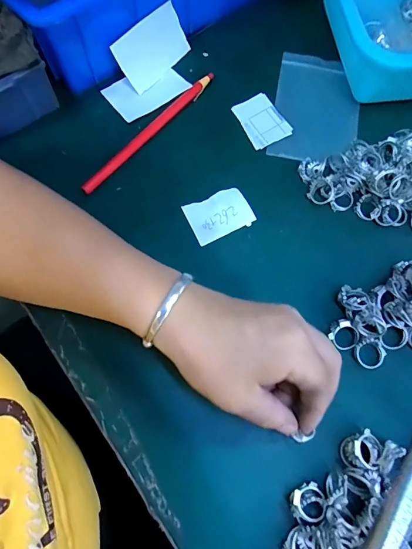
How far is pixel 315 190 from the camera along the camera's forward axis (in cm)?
31.9

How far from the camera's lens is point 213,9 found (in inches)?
14.73

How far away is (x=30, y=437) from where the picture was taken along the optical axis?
20.1 cm

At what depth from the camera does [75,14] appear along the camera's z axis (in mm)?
284

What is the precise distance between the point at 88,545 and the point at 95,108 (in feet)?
1.165

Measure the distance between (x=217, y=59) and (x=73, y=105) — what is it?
15.1 centimetres

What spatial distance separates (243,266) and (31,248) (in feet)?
0.510

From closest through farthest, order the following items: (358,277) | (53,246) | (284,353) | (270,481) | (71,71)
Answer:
(284,353) < (53,246) < (270,481) < (358,277) < (71,71)

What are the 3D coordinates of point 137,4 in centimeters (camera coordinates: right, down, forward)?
(-5.8, -22.7, 31.3)

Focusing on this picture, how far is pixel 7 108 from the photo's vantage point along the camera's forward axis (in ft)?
1.014

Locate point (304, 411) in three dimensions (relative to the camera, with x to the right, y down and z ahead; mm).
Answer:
(62, 86, 233)

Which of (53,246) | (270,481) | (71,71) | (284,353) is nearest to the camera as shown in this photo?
(284,353)

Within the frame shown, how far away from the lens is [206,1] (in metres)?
0.359

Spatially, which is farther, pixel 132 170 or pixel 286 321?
pixel 132 170

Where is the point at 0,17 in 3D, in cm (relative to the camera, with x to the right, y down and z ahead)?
(-15.8, -19.7, 28.6)

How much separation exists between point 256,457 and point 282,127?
0.275 m

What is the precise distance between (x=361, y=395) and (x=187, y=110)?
0.934 feet

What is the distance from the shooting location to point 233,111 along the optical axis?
1.157 ft

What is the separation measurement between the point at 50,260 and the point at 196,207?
134 millimetres

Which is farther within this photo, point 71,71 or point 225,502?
point 71,71

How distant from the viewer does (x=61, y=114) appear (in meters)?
0.354

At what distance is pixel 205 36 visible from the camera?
14.92 inches

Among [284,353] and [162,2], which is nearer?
[284,353]
